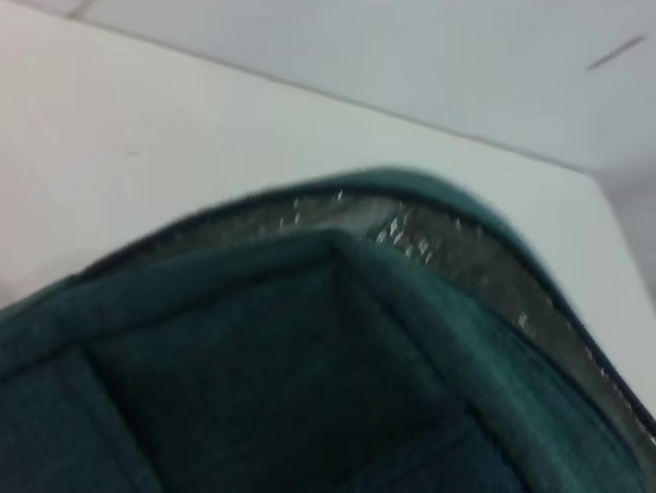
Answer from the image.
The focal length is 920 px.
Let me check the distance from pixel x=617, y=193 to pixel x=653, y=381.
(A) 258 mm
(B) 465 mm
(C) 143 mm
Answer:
A
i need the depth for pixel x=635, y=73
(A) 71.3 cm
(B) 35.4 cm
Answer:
A
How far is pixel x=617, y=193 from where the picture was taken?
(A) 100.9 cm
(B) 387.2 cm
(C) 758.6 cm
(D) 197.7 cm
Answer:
A
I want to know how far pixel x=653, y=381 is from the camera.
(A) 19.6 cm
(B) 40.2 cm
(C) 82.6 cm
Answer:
C
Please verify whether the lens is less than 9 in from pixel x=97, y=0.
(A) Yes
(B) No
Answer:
B
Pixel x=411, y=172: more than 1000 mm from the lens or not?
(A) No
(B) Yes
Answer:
A
